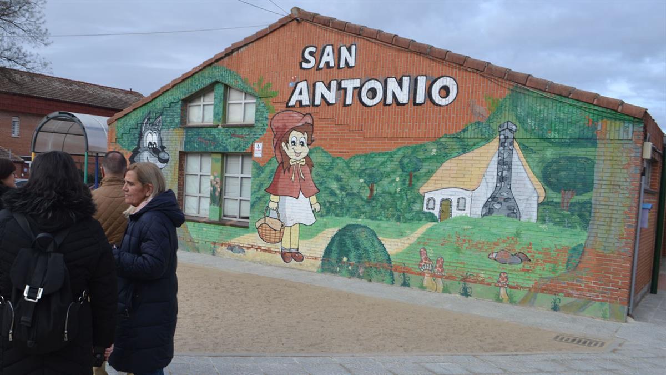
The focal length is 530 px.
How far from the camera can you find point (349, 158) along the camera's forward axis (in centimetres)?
1045

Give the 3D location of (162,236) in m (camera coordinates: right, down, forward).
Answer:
(-1.11, 0.32, 3.44)

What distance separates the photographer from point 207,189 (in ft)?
41.7

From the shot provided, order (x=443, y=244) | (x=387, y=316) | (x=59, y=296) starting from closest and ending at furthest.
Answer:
(x=59, y=296) < (x=387, y=316) < (x=443, y=244)

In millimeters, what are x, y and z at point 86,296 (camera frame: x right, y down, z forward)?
(-1369, 605, 2951)

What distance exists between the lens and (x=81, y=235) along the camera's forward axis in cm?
285

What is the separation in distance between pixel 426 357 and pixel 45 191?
4492 millimetres

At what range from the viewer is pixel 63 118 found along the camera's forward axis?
50.3 ft

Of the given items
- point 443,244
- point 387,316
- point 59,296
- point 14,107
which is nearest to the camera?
point 59,296

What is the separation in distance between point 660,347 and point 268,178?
761 cm

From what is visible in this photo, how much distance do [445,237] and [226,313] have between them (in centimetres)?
403

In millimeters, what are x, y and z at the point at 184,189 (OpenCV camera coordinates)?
(-3675, 55, 13133)

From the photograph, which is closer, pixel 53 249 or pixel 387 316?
pixel 53 249

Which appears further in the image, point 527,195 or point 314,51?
point 314,51

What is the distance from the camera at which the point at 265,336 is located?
6.51 meters

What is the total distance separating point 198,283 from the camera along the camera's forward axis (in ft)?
31.0

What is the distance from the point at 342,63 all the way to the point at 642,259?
6615 millimetres

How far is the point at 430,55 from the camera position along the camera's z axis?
9.51 metres

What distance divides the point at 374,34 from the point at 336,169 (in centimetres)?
269

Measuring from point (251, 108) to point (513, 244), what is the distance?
6.45 m

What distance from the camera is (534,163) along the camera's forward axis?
8602 mm

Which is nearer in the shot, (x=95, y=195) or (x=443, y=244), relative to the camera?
(x=95, y=195)

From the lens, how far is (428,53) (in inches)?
374
